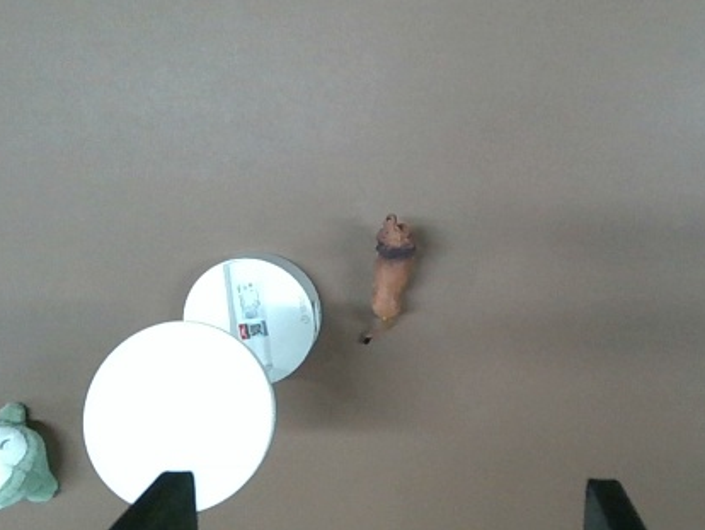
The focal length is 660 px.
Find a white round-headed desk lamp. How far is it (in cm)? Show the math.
Position in the image: (179, 399)
Opposite edges: (85, 402), (272, 425)
Apparent size = sqrt((272 - 85)**2 + (425 - 402)**2) = 188 px
Real size ~ 11.7 cm
Depth = focal length * real size / apparent size = 660 * 11.7 / 188 = 41.1 cm
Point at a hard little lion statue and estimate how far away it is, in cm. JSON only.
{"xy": [395, 259], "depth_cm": 54.7}
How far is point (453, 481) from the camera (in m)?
0.652
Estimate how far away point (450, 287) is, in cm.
62.0
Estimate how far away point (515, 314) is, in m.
0.625
